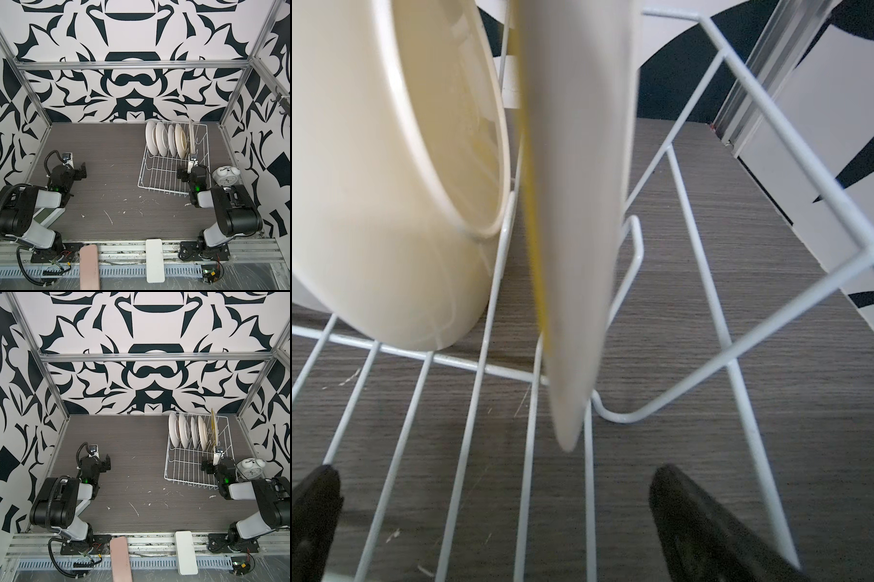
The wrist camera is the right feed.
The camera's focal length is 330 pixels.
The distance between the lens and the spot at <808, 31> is 405 millimetres.
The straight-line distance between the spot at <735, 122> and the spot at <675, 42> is 122 millimetres.
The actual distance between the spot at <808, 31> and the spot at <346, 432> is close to 530 millimetres.
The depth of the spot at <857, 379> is 248 millimetres.
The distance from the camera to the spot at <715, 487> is 97 millimetres.
